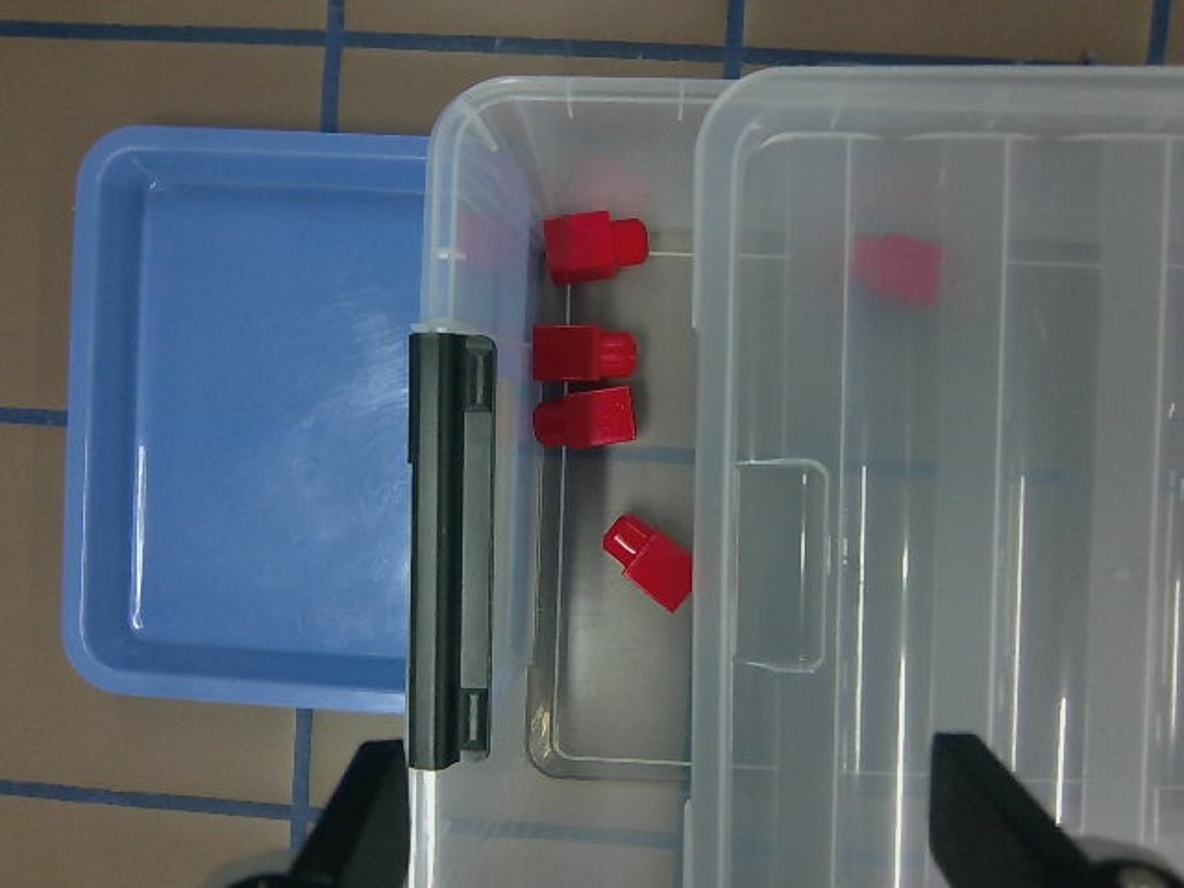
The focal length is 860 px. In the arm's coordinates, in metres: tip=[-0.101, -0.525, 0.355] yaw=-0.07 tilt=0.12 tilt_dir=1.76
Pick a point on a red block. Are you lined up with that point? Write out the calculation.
Red block: at (655, 563)
Where the gripper would land: (642, 551)
Offset right in the image ≈ 0.007 m
Offset up in the image ≈ -0.006 m
Image right, in the arm's axes = (cos(yaw), sin(yaw)) = (cos(-0.07), sin(-0.07)) = (0.998, -0.070)
Image up, in the arm's axes = (-sin(yaw), cos(yaw)) = (0.070, 0.998)
Move = offset right × image right + offset up × image up = 0.007 × (0.998, -0.070) + (-0.006) × (0.070, 0.998) = (0.007, -0.006) m
Goal = tip + move = (-0.101, -0.525) + (0.007, -0.006) = (-0.094, -0.531) m
Length of the move = √(0.007² + (-0.006)²) = 0.009 m
Lined up (within 0.02 m)? 0.009 < 0.02, so yes
